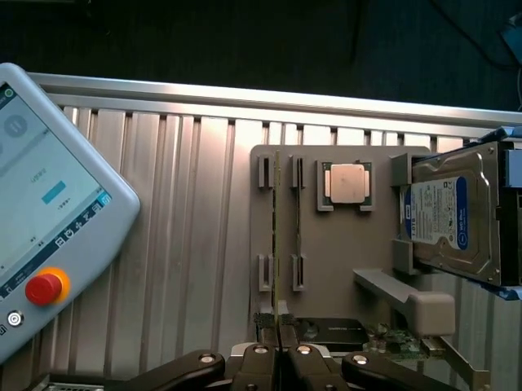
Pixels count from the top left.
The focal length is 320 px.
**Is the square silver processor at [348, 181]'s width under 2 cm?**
No

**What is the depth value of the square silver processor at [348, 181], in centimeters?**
I'd say 35.1 cm.

